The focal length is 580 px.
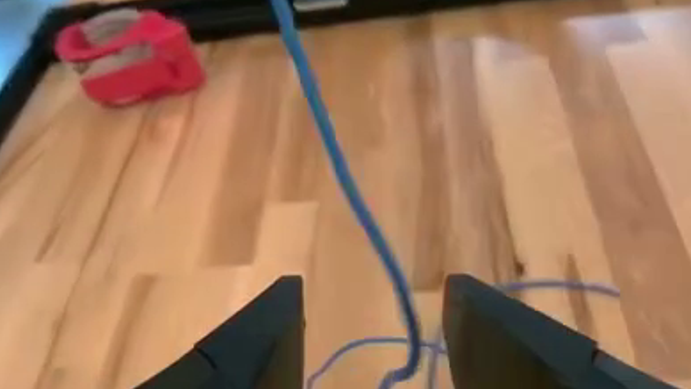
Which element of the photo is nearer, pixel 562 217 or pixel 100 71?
pixel 562 217

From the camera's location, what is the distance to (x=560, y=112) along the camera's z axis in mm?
431

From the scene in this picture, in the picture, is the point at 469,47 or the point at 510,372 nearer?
the point at 510,372

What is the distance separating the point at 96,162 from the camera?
0.484m

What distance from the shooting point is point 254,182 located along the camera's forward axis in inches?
17.12

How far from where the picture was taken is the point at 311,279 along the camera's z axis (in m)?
0.367

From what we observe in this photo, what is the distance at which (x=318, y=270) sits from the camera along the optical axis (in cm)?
37.0

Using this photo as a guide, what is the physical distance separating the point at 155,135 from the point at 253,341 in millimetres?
450

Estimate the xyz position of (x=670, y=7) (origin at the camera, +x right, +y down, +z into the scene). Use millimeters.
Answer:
(266, -153, 489)

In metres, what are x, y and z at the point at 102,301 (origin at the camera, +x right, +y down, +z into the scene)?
(-0.167, 0.073, 0.382)

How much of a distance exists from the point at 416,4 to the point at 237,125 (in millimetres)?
206

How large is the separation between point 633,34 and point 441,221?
241 mm

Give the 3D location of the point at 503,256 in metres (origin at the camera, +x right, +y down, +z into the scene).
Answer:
(0.096, 0.038, 0.355)

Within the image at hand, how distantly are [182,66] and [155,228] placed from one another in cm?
16.5

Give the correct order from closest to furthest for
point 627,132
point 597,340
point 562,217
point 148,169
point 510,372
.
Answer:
point 510,372, point 597,340, point 562,217, point 627,132, point 148,169

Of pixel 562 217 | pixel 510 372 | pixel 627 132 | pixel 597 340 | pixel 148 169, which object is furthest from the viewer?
pixel 148 169

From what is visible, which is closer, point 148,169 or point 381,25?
point 148,169

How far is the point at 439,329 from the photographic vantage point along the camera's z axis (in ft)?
1.081

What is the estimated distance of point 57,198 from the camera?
1.510 feet

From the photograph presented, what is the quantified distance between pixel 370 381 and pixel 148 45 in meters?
0.349

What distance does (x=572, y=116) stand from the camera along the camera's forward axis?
426mm

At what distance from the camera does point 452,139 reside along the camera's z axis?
0.431 m

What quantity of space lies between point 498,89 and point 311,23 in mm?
202
